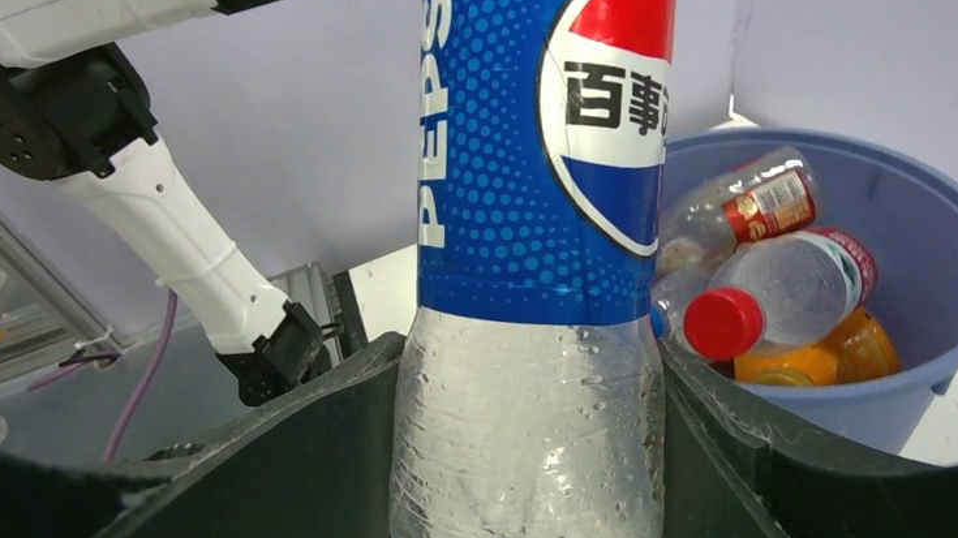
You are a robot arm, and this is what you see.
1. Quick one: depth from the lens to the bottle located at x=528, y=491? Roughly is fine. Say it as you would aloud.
Ten centimetres.
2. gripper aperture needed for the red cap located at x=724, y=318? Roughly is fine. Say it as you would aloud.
Three centimetres.
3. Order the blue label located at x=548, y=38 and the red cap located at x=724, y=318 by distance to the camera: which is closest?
The blue label.
